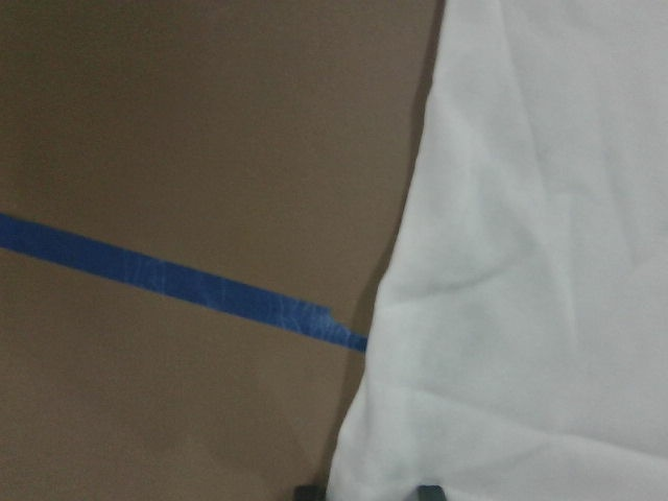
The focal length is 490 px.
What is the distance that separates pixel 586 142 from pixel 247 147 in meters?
0.098

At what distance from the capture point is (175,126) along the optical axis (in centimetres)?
14.0

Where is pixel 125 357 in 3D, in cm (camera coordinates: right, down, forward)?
(-6.3, 3.1, 14.6)

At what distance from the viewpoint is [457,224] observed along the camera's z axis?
0.142 m

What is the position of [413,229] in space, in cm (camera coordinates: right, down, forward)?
(2.3, -0.7, 14.2)

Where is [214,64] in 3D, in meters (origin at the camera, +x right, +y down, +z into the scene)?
(-0.034, -0.054, 0.138)

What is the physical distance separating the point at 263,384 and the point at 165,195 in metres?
0.064

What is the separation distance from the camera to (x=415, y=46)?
138 millimetres

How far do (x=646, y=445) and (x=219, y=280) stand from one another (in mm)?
142

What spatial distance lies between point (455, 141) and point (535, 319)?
0.059 metres

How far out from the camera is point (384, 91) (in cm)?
14.0

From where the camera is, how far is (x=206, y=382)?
14.8cm

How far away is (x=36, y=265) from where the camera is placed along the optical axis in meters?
0.143

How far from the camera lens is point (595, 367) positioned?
14.8cm

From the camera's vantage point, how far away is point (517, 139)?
140mm

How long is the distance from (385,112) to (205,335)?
0.085 meters

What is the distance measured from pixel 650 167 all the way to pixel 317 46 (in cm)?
10.4

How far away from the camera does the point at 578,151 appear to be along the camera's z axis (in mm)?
142
